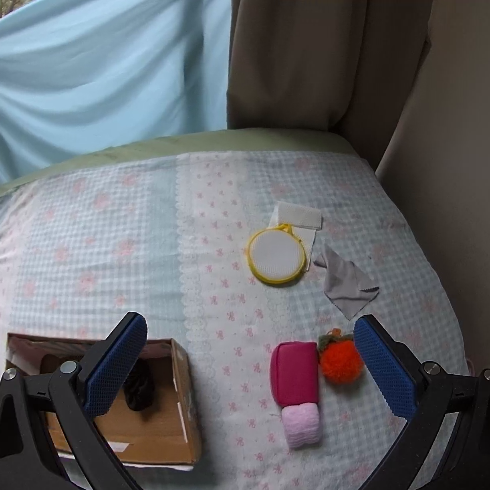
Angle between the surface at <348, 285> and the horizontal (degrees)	1
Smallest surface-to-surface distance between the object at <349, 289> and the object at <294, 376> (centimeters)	10
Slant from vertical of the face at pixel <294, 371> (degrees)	82
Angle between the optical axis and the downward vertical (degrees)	31
